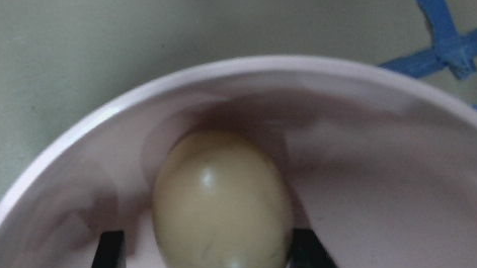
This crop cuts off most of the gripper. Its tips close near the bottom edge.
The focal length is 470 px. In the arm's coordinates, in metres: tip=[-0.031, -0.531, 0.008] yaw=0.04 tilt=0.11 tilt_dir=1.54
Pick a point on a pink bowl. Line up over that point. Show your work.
Pink bowl: pixel (390, 150)
Spot straight below the gripper: (206, 257)
Gap right in the picture ≈ 0.064 m
Gap up in the picture ≈ 0.035 m
Picture right, in the arm's axes = (cos(yaw), sin(yaw)) = (cos(0.04), sin(0.04)) = (0.999, 0.040)
Picture up, in the arm's axes = (-sin(yaw), cos(yaw)) = (-0.040, 0.999)
Move = gap right · picture right + gap up · picture up = 0.064 · (0.999, 0.040) + 0.035 · (-0.040, 0.999) = (0.063, 0.038) m
Goal = tip + move = (-0.031, -0.531) + (0.063, 0.038) = (0.032, -0.493) m
Distance to move = √(0.063² + 0.038²) = 0.074 m
Lined up already (within 0.02 m)? 0.074 ≥ 0.02, so no
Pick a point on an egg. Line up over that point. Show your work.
Egg: pixel (223, 218)
Spot straight below the gripper: (206, 257)
Gap right in the picture ≈ 0.005 m
Gap up in the picture ≈ 0.019 m
Picture right, in the arm's axes = (cos(yaw), sin(yaw)) = (cos(0.04), sin(0.04)) = (0.999, 0.040)
Picture up, in the arm's axes = (-sin(yaw), cos(yaw)) = (-0.040, 0.999)
Move = gap right · picture right + gap up · picture up = 0.005 · (0.999, 0.040) + 0.019 · (-0.040, 0.999) = (0.004, 0.019) m
Goal = tip + move = (-0.031, -0.531) + (0.004, 0.019) = (-0.027, -0.512) m
Distance to move = √(0.004² + 0.019²) = 0.019 m
Lined up already (within 0.02 m)? 0.019 < 0.02, so yes
